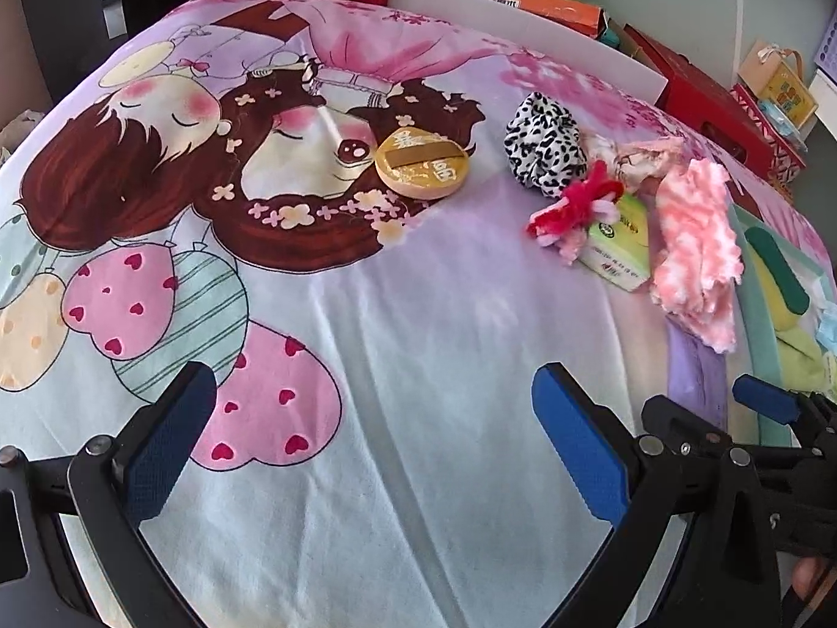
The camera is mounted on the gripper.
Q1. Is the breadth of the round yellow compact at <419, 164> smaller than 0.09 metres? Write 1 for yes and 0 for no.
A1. 1

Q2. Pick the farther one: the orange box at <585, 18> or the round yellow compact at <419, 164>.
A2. the orange box

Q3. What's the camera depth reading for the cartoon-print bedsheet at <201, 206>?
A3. ~0.180 metres

